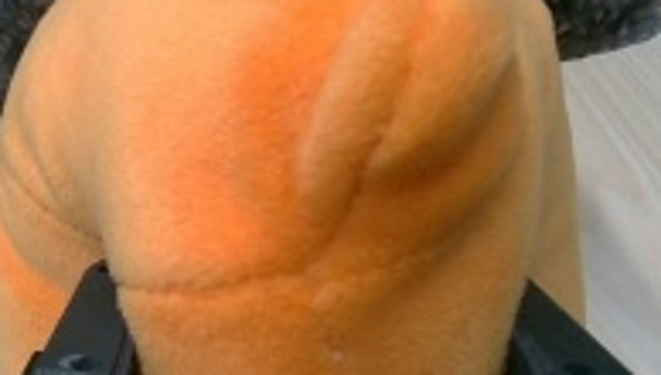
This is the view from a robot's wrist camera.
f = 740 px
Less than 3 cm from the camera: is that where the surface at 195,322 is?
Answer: nope
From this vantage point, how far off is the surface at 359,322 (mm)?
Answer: I'd estimate 72 mm.
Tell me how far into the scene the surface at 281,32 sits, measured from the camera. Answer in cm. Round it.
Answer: I'd say 7 cm.
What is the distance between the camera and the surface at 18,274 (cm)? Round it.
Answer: Roughly 10 cm from the viewpoint.
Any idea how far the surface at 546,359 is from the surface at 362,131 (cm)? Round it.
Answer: ~3 cm
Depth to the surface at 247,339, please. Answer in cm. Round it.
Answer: Estimated at 7 cm.
